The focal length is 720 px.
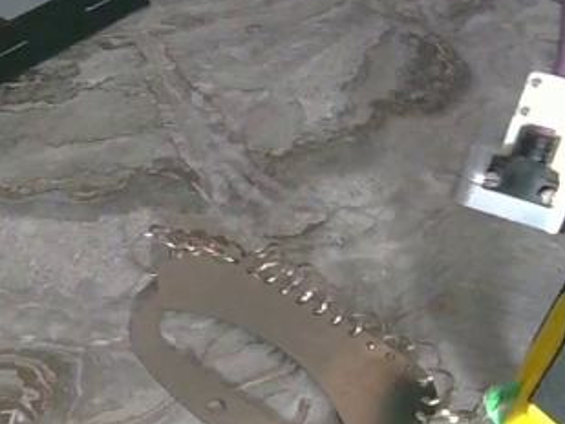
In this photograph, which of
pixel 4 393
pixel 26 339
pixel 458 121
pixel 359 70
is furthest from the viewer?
pixel 359 70

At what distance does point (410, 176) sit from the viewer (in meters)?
0.45

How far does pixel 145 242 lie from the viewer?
1.230ft

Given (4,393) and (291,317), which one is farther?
(291,317)

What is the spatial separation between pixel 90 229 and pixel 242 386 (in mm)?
124

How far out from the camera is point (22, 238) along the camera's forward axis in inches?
14.35

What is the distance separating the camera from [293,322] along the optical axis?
0.35m

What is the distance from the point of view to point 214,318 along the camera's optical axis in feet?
1.13

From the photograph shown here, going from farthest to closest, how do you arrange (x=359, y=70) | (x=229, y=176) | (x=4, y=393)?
(x=359, y=70) > (x=229, y=176) > (x=4, y=393)

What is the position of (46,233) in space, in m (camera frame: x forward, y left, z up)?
(0.370, 0.125, -0.011)

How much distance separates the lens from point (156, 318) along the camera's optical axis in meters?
0.34

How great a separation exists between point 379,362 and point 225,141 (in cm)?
17.7

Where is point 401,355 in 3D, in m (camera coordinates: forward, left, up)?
(0.343, -0.056, -0.069)

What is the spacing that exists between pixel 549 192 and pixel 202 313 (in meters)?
0.17

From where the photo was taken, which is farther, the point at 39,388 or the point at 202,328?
the point at 202,328

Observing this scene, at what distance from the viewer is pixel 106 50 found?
1.665ft

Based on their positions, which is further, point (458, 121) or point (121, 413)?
point (458, 121)

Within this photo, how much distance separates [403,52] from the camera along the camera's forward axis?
55.5cm

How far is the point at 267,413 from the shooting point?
30.8 cm

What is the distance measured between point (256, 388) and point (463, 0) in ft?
1.41

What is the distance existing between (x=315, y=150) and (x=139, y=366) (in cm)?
19.2

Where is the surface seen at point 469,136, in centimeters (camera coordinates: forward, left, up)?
(48.4, -11.8, 4.7)

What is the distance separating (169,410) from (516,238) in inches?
8.78
